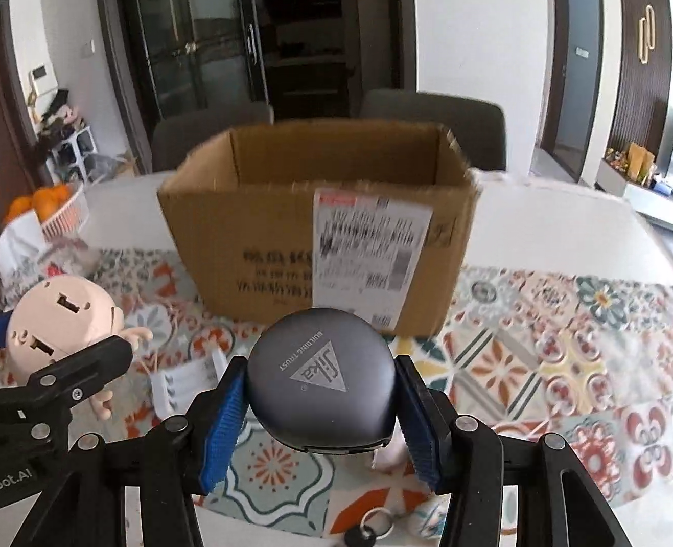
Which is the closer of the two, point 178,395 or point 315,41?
point 178,395

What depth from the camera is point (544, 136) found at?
2788 millimetres

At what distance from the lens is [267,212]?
0.672ft

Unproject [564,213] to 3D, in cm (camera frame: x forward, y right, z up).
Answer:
(44.8, 40.8, 10.9)

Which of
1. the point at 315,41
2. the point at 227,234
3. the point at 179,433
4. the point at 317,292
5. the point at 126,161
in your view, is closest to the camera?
the point at 179,433

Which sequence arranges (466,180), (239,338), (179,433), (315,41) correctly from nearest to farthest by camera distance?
(179,433) < (466,180) < (239,338) < (315,41)

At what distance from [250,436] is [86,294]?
16.7 cm

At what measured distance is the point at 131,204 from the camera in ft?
1.797

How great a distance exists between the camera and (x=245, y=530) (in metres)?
0.162

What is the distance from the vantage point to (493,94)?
3.640 feet

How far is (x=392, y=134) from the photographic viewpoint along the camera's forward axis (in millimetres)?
290

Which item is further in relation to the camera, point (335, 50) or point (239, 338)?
point (335, 50)

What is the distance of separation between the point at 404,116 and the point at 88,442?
0.800 m

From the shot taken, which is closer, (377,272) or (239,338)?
(377,272)

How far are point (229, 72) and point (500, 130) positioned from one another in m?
1.318

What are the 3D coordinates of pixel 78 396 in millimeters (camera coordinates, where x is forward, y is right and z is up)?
(82, -97, -46)

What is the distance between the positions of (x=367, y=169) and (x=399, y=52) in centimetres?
120.0

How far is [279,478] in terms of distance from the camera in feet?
0.638

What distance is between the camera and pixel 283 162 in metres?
0.330

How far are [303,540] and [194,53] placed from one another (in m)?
1.830

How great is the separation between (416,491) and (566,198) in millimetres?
588

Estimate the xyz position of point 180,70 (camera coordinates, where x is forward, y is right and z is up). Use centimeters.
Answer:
(127.4, -81.6, 109.9)

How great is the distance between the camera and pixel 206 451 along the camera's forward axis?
6.6cm
